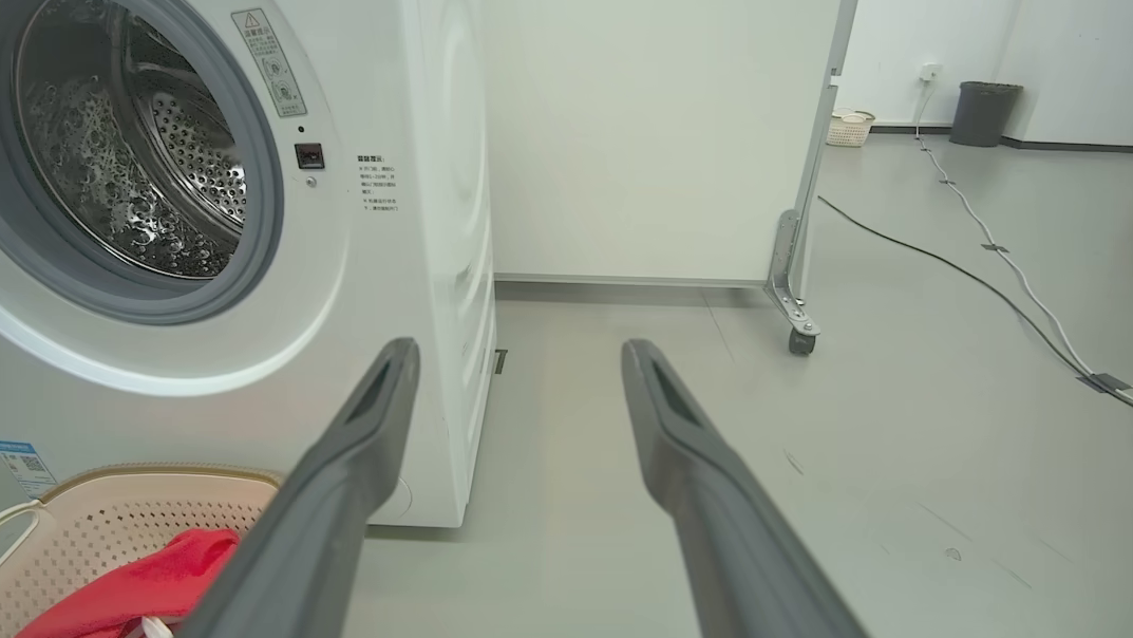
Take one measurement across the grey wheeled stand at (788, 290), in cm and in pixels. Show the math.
Actual size ≈ 26.3 cm
Endpoints: (778, 223), (799, 354)
Apparent size = √((799 − 778)² + (354 − 223)²) = 133 px
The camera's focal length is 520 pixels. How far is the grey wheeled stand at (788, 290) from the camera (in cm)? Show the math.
Distance from the camera = focal length × actual size / apparent size = 520 × 26.3 / 133 = 102.8 cm
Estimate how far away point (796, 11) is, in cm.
82.2
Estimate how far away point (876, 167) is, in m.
2.097
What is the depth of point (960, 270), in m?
1.285
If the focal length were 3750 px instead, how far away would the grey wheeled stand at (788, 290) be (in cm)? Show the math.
Distance from the camera = focal length × actual size / apparent size = 3750 × 26.3 / 133 = 741.5 cm
